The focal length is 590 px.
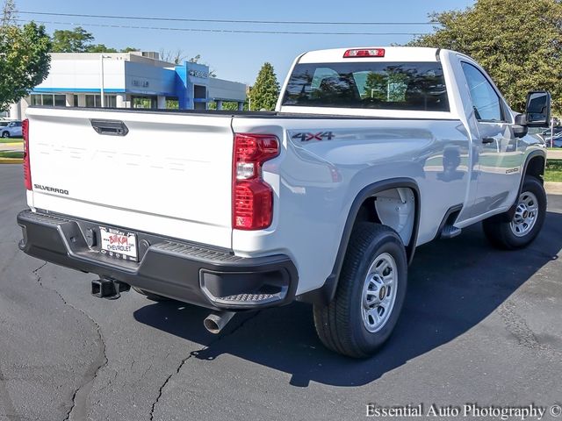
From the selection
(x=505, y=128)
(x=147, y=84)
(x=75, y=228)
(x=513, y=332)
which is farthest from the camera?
(x=147, y=84)

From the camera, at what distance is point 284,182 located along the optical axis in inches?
120

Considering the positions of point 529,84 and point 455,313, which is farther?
point 529,84

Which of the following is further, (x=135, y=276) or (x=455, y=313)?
(x=455, y=313)

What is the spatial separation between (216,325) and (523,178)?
181 inches

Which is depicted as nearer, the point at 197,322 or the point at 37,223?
the point at 37,223

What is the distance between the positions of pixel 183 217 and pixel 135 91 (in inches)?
1434

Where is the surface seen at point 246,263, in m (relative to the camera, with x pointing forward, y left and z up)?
(2.96, 0.18, -0.27)

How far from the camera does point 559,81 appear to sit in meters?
14.2

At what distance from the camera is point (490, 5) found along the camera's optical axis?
15078mm

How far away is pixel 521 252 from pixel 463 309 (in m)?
2.33

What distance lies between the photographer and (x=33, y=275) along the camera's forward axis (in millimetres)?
5645

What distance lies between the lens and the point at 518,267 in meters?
6.27

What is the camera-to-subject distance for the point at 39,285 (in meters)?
5.34

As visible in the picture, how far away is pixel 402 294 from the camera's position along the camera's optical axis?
4.19 metres

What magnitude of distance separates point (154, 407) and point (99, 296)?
878 mm

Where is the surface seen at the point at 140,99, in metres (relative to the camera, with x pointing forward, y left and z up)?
(41.56, 10.01, 7.89)

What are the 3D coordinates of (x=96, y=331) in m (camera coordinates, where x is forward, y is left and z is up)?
(4.32, 1.36, -0.89)

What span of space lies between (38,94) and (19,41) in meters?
20.3

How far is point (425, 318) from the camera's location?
186 inches

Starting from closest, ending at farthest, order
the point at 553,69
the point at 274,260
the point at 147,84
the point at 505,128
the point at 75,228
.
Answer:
1. the point at 274,260
2. the point at 75,228
3. the point at 505,128
4. the point at 553,69
5. the point at 147,84

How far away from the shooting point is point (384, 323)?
160 inches

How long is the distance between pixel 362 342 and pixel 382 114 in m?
2.58
